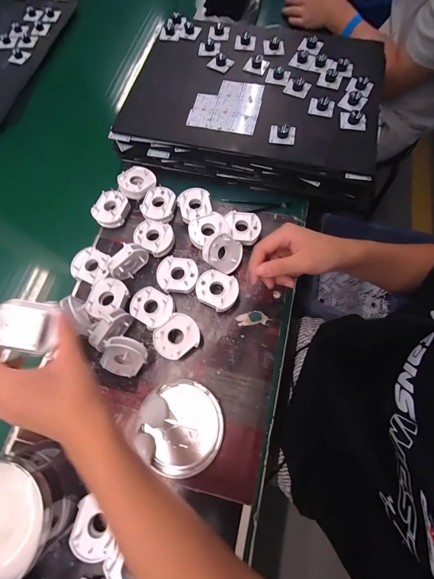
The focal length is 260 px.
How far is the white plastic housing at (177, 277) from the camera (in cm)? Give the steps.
Endpoints: (156, 274), (198, 274)
Actual size ≈ 7.4 cm
Apparent size = 198 − 156 = 42 px
Distance from the camera = focal length × actual size ÷ apparent size = 260 × 7.4 ÷ 42 = 45.8 cm
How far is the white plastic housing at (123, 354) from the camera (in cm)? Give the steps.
Endpoints: (103, 347), (146, 361)
Actual size ≈ 7.0 cm
Apparent size = √((146 − 103)² + (361 − 347)²) = 45 px
Distance from the camera = focal length × actual size ÷ apparent size = 260 × 7.0 ÷ 45 = 40.4 cm
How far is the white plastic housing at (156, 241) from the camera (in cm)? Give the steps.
Endpoints: (133, 238), (174, 238)
Actual size ≈ 7.8 cm
Apparent size = 174 − 133 = 41 px
Distance from the camera = focal length × actual size ÷ apparent size = 260 × 7.8 ÷ 41 = 49.5 cm
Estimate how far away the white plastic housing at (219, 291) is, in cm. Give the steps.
Endpoints: (197, 280), (236, 300)
Actual size ≈ 7.5 cm
Apparent size = √((236 − 197)² + (300 − 280)²) = 44 px
Distance from the camera = focal length × actual size ÷ apparent size = 260 × 7.5 ÷ 44 = 44.3 cm
